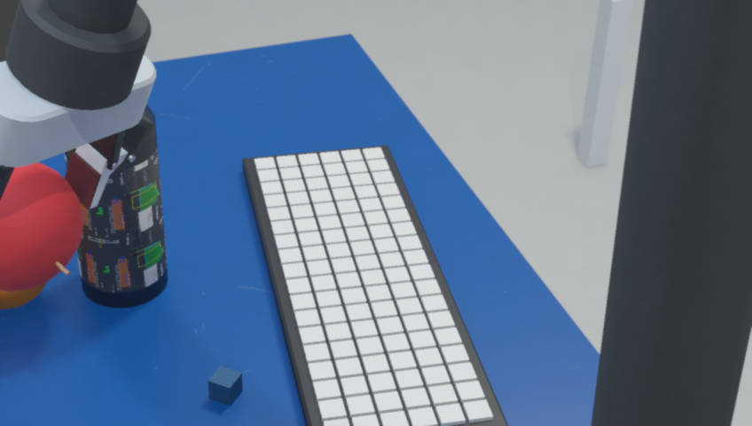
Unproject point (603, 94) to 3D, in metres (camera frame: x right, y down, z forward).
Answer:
(0.458, -0.238, 2.520)

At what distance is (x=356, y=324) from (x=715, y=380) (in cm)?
53.8

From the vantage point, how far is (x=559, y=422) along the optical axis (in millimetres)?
850

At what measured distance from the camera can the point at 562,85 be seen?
114.47 inches

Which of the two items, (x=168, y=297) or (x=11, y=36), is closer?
(x=11, y=36)

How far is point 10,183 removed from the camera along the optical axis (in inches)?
28.05

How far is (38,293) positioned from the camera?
3.023 ft

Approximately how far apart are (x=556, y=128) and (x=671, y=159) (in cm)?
243.8

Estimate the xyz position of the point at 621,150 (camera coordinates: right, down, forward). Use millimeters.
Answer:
(525, -134, 2682)

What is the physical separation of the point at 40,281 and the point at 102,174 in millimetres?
73

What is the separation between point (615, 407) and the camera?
39.4 centimetres

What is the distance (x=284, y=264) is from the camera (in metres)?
0.959

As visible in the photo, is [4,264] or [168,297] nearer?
[4,264]

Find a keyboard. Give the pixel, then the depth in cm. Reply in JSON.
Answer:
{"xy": [364, 295], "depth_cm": 92.9}

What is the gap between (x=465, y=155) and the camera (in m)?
2.644

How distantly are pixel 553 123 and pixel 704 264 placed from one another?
8.006 feet

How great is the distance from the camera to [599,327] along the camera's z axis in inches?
86.52

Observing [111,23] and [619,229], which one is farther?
[111,23]
